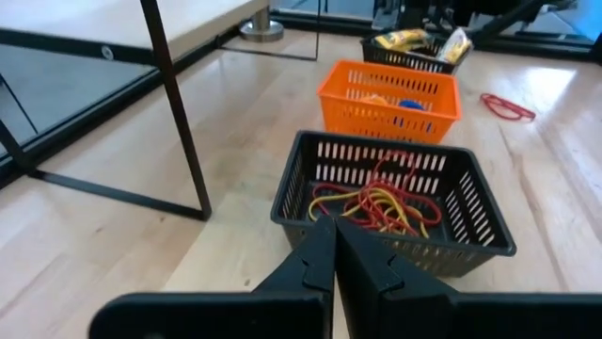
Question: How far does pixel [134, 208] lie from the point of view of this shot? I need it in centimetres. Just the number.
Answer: 28.6

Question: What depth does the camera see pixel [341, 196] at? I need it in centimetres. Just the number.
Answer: 28.9

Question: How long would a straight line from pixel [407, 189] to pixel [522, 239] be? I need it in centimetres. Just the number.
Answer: 10.6

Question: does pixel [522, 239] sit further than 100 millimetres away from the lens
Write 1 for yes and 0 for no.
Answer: 1

